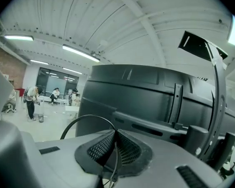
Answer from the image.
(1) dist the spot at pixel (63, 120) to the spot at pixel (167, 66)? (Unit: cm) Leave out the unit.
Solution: 455.1
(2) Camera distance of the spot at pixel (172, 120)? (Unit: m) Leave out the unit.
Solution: 0.149
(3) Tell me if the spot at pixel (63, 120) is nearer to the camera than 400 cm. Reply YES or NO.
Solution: YES
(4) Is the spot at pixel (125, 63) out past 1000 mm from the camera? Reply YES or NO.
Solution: YES
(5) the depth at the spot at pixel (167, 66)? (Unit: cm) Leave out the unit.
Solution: 168.6
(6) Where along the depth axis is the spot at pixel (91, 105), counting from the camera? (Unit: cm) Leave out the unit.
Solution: 31.9
